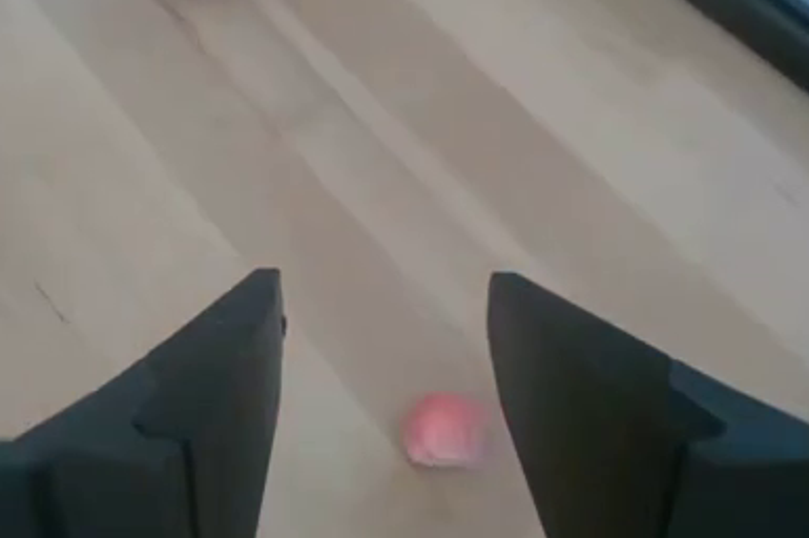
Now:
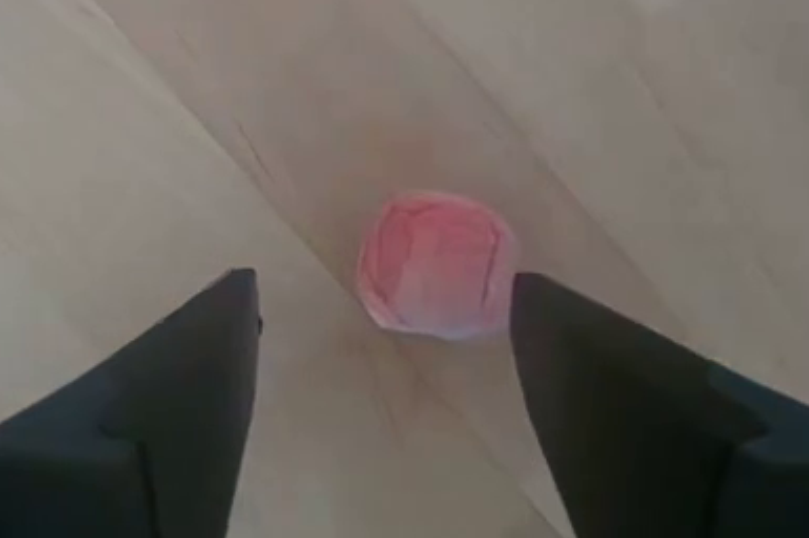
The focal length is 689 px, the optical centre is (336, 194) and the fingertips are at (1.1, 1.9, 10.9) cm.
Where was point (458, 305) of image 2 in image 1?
[458, 442]
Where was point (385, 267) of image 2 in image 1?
[419, 426]
